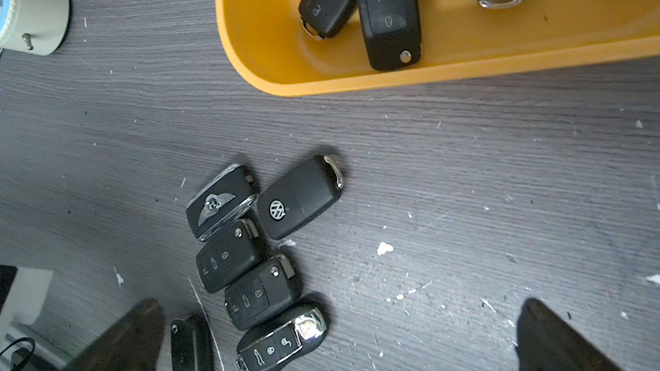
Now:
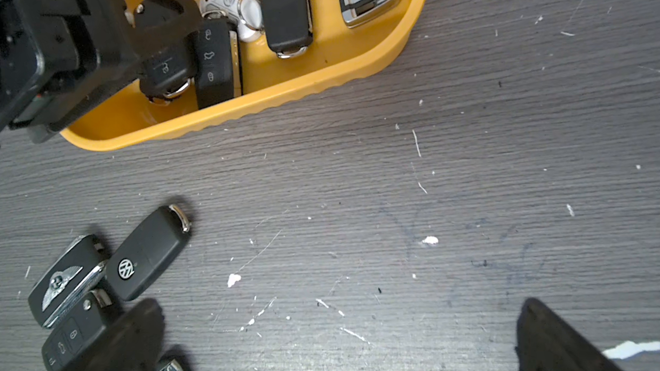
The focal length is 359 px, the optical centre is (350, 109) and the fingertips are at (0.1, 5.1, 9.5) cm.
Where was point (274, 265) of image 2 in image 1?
[434, 248]
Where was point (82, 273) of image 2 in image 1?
[235, 201]
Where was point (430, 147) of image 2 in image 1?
out of view
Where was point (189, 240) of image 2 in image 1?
[340, 196]
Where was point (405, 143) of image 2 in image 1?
[647, 148]
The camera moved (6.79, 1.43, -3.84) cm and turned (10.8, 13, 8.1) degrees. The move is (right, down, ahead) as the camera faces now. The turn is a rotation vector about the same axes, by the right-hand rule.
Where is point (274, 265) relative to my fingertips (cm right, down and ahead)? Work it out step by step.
Match in image 1: (434, 248)
Lens distortion: small
Without the rotation = (434, 248) rotated by (-10.8, -13, -8.1) degrees = (380, 318)
Disparity in x = 380 − 274 = 106 px
Pixels from centre = 380 − 350 = 30 px
Depth = (focal length × move right − pixels from centre × move ahead) / disparity = (359 × 6.79 − 30 × (-3.84)) / 106 = (2437.61 − (-115.2)) / 106 = 2552.81 / 106 = 24.1 cm
Right of the camera ≈ -5.1 cm
Down from the camera ≈ 9.8 cm
From the fingertips = (right, down, depth) − fingertips = (-5.1, 9.8, 24.1) − (0.1, 5.1, 9.5) = (-5.2, 4.7, 14.6) cm
Between the fingers? no
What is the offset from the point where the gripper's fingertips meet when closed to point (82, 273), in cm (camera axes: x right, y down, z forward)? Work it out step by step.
Match in image 1: (235, 201)
Lens distortion: small
Without the rotation = (235, 201) rotated by (-10.8, -13, -8.1) degrees = (145, 318)
Disparity in x = 145 − 82 = 63 px
Pixels from centre = 145 − 350 = -205 px
Depth = (focal length × move right − pixels from centre × move ahead) / disparity = (359 × 6.79 − (-205) × (-3.84)) / 63 = (2437.61 − 787.2) / 63 = 1650.41 / 63 = 26.2 cm
Right of the camera ≈ -19.5 cm
Down from the camera ≈ 11.2 cm
From the fingertips = (right, down, depth) − fingertips = (-19.5, 11.2, 26.2) − (0.1, 5.1, 9.5) = (-19.6, 6.1, 16.7) cm
Between the fingers? no
